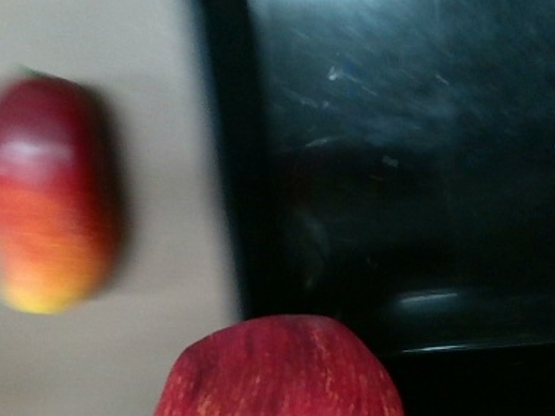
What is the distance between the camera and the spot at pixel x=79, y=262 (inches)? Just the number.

11.2

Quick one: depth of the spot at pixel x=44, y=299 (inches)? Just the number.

11.4

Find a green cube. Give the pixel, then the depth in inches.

Can't see any green cube.

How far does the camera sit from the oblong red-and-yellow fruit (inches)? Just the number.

10.4

